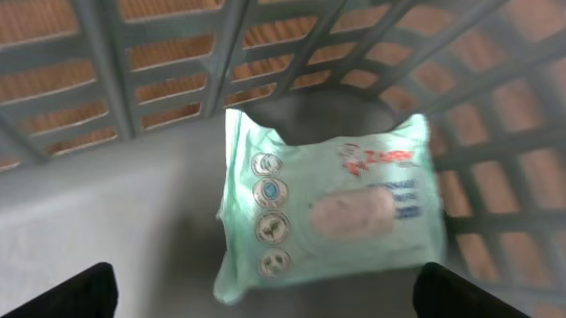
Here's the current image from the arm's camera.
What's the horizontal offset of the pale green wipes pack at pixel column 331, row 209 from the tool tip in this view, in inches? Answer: right 1.2 inches
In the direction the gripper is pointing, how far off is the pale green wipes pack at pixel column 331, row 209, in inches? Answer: about 2.0 inches
